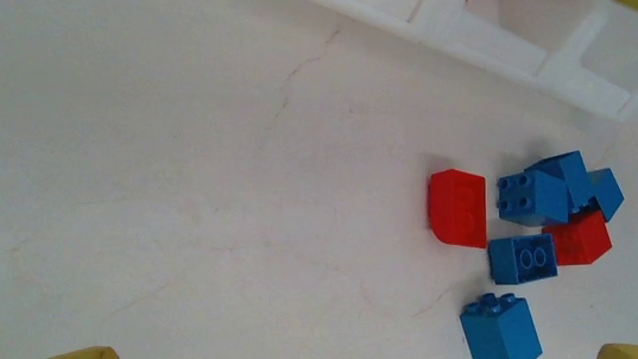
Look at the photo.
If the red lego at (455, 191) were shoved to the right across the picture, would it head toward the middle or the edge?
the edge
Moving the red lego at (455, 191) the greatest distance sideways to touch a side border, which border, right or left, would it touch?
left
